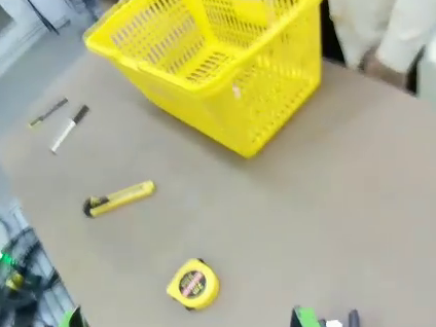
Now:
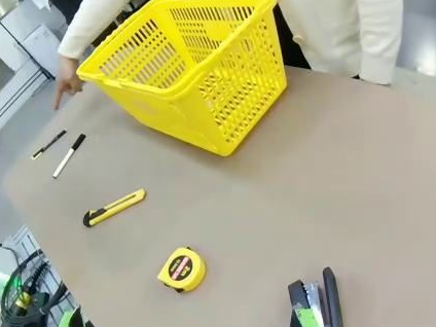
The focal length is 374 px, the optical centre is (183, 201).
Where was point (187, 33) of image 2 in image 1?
[212, 9]
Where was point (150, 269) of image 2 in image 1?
[158, 277]
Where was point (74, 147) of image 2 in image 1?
[76, 120]
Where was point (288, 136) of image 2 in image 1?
[319, 142]
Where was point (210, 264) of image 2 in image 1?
[223, 281]
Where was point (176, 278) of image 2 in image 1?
[187, 295]
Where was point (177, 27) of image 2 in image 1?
[201, 1]
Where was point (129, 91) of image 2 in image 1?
[148, 76]
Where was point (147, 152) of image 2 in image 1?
[158, 138]
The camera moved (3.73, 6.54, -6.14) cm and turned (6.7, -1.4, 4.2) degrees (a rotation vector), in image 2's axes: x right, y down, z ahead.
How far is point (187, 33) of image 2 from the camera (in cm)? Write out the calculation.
Same point in image 1: (212, 9)
Lens distortion: too large to triangulate
Depth ≈ 74.9 cm
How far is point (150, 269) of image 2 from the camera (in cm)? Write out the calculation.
Same point in image 1: (158, 277)
Lens distortion: small
With the camera's turn undone = (158, 277) rotated by (-6.7, 1.4, -4.2) degrees = (174, 325)
Disparity in y = 325 - 269 = 56 px
Pixels from centre = 325 - 201 = 124 px
Depth = (focal length * move down - pixels from centre * move ahead) / disparity = (374 * 6.54 - 124 * (-6.14)) / 56 = (2445.96 - (-761.36)) / 56 = 3207.32 / 56 = 57.3 cm
